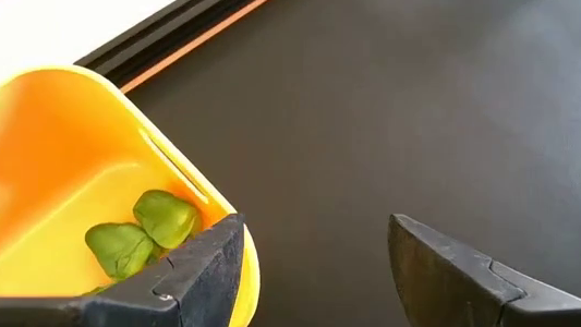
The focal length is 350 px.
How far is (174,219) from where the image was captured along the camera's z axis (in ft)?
0.611

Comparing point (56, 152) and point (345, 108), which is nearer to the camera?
point (56, 152)

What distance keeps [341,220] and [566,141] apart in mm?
165

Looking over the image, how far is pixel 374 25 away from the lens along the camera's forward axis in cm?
26.4

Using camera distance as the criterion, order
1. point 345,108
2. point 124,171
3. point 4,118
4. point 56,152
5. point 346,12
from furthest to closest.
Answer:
point 346,12
point 345,108
point 124,171
point 56,152
point 4,118

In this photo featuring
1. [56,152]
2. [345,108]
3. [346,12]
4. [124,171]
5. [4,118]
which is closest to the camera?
[4,118]

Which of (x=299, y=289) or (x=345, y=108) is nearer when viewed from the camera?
(x=299, y=289)

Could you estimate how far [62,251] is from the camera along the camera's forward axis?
0.660ft

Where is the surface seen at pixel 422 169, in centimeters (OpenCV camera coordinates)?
(8.6, 0.4, 23.1)

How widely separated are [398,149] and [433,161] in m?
0.024

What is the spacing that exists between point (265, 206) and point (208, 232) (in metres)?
0.132

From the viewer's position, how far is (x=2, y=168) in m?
0.174

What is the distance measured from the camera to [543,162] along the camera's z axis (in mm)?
235

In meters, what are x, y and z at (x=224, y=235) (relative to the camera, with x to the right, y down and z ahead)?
(-0.016, 0.018, 0.086)

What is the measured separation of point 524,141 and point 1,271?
1.100ft

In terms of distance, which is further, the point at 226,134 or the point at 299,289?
the point at 226,134

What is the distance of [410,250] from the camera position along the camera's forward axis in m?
0.088

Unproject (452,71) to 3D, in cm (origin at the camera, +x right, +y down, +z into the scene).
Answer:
(11.6, -6.6, 25.4)

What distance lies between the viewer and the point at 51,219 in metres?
0.206

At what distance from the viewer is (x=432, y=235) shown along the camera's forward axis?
87mm

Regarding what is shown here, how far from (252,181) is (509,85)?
19.4 centimetres

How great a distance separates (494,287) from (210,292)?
54mm

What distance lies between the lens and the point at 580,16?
0.274 m
